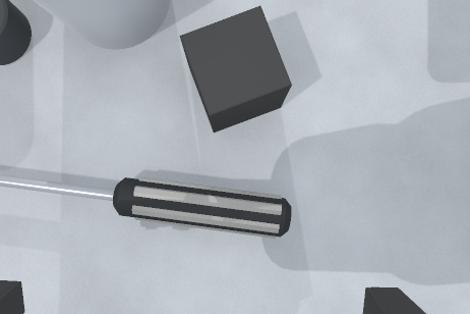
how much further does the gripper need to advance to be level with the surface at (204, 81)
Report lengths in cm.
4.9 centimetres
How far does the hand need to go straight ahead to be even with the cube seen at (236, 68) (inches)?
2.0 inches
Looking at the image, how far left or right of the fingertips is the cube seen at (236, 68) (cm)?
right: 1.4 centimetres
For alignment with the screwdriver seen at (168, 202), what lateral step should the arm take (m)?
left: 0.015 metres
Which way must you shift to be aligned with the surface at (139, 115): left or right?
left
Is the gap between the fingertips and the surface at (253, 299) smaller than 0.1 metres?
yes
